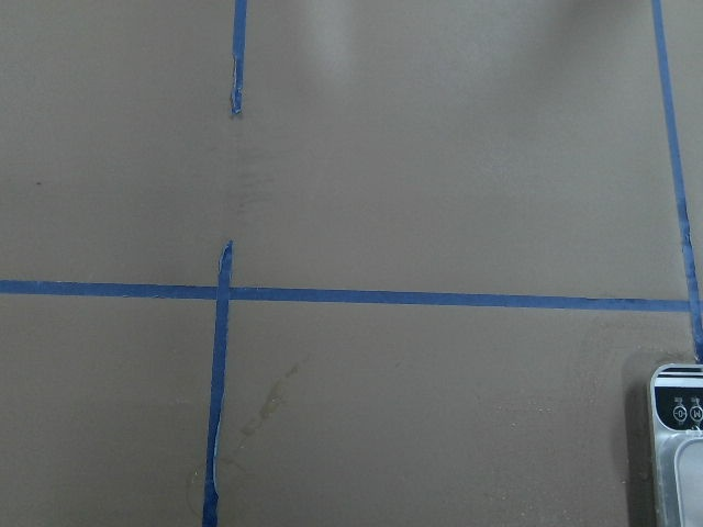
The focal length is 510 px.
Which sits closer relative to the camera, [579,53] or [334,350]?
[334,350]

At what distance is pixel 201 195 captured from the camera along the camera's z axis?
1.333 feet

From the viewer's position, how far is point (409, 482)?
0.386 metres

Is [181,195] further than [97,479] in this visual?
Yes

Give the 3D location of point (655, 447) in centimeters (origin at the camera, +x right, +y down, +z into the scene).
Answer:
(23.5, 14.0, 39.5)

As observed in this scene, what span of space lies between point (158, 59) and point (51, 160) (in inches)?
4.68

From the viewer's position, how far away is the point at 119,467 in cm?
36.2

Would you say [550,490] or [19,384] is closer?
[19,384]

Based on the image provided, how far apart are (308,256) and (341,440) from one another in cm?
14.4

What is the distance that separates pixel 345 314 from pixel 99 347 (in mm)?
184

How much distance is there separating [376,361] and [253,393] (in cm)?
9.7

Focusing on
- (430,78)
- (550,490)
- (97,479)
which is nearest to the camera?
(97,479)

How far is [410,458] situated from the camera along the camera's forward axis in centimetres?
38.9

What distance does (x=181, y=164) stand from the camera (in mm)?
409

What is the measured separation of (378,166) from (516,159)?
0.124 meters

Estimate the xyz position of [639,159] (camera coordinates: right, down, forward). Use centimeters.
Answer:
(26.2, -9.7, 46.4)

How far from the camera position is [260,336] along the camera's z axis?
0.392 meters

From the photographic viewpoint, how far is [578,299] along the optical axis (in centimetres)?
43.1

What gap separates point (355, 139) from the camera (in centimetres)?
43.2

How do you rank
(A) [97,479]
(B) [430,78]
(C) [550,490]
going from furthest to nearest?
(B) [430,78] → (C) [550,490] → (A) [97,479]

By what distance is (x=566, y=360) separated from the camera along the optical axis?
0.420m

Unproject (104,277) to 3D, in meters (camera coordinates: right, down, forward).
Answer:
(-0.186, 0.008, 0.385)

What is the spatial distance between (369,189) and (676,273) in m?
0.280
